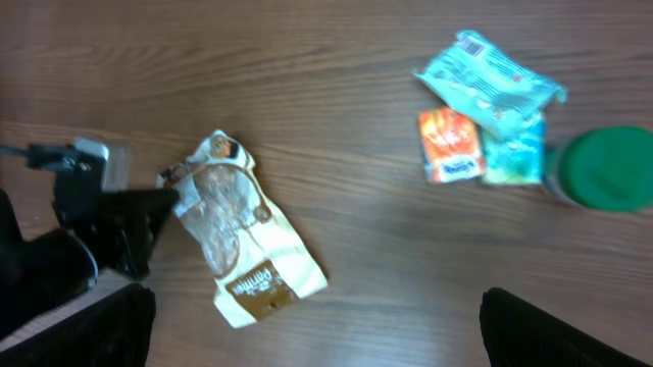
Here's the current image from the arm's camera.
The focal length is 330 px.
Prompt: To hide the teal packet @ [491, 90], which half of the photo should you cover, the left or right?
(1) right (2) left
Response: 1

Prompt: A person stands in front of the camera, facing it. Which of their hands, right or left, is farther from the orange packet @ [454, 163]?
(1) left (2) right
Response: 2

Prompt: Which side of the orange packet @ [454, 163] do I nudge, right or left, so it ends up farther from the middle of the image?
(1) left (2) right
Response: 1

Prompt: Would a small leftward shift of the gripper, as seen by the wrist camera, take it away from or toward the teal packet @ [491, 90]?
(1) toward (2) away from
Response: 2

